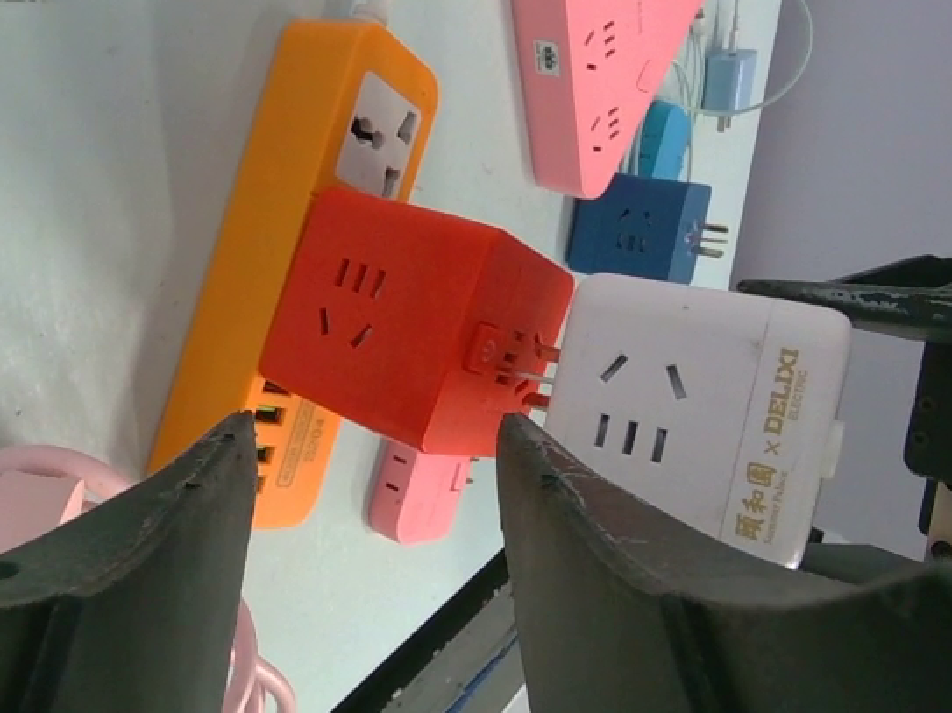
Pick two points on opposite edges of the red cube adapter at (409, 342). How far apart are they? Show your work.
Real size ≈ 5.8 cm
Edge pixels: (379, 432), (453, 215)
Apparent size = √((453 − 379)² + (432 − 215)²) = 229 px
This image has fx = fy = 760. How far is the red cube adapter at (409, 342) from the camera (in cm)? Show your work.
Depth = focal length × real size ÷ apparent size = 760 × 5.8 ÷ 229 = 19.2 cm
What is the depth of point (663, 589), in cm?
6.2
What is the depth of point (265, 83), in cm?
23.5
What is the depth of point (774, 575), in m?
0.070
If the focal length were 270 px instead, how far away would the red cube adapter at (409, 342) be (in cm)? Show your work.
Depth = focal length × real size ÷ apparent size = 270 × 5.8 ÷ 229 = 6.8 cm
